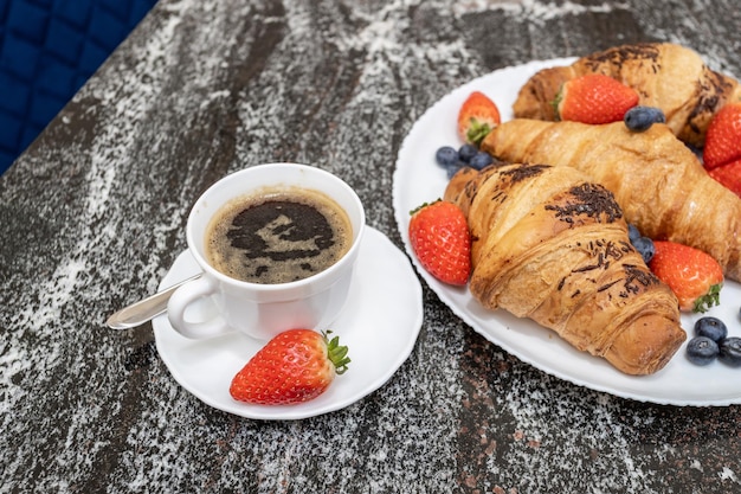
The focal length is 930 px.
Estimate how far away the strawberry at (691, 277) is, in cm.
49.5
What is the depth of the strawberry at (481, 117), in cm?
59.3
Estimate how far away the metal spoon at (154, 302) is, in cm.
45.9
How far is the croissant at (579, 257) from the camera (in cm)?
46.7
